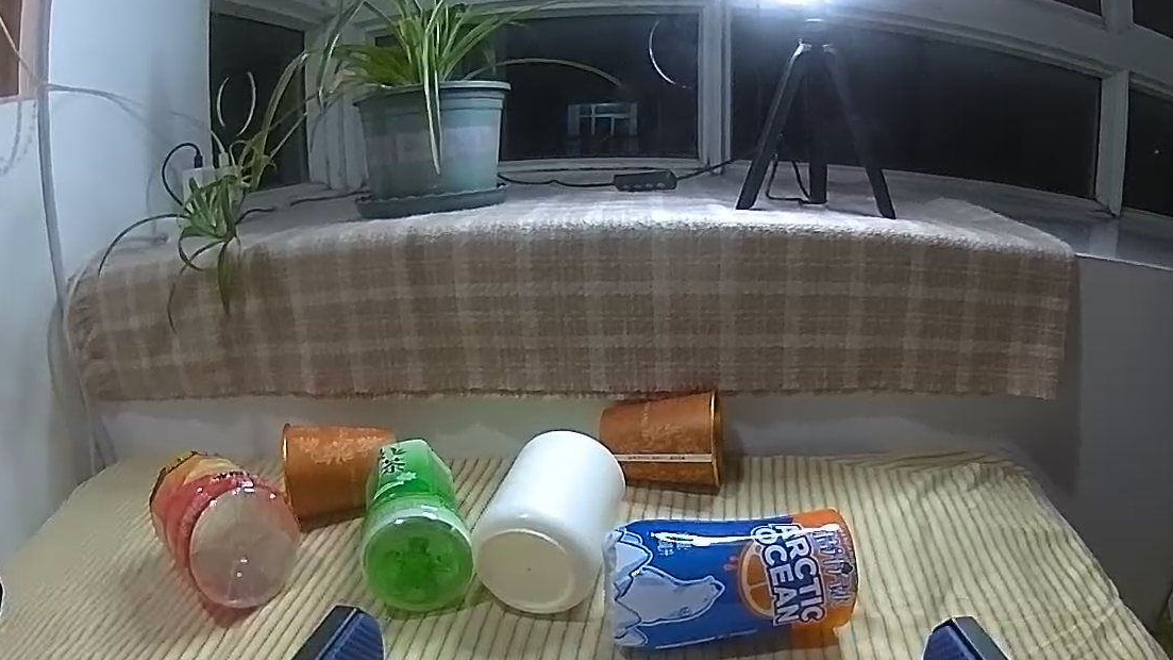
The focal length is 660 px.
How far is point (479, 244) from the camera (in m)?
0.464
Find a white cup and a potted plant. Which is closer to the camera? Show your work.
White cup: pixel (550, 534), depth ≈ 34.0 cm
Potted plant: pixel (431, 135), depth ≈ 51.3 cm
Compare the depths: 34.0 < 51.3
Answer: white cup
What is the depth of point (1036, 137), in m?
1.151
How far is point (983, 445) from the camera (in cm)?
53.7
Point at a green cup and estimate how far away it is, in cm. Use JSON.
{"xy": [415, 540], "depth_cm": 34.6}
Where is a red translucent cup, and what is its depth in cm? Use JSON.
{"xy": [225, 540], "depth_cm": 33.0}
